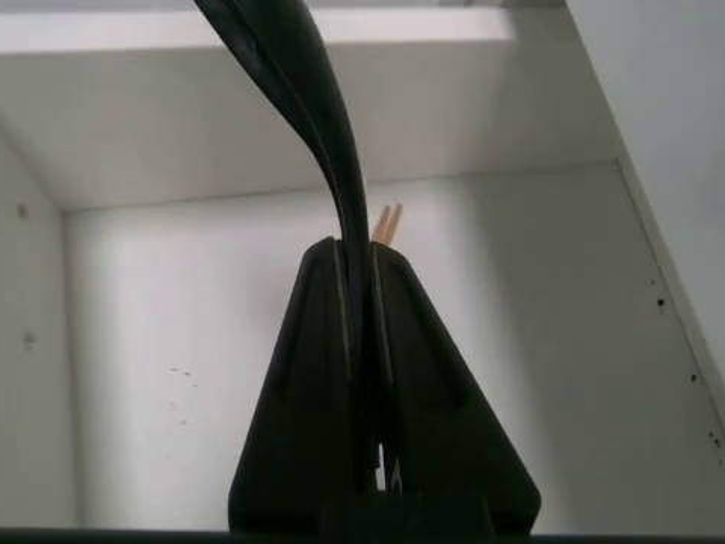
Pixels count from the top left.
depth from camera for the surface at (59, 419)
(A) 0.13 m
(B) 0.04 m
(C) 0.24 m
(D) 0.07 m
(C)
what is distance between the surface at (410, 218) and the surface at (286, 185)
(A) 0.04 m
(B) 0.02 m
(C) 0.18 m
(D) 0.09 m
(D)
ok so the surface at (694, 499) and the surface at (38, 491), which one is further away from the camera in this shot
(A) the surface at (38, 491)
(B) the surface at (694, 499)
(B)
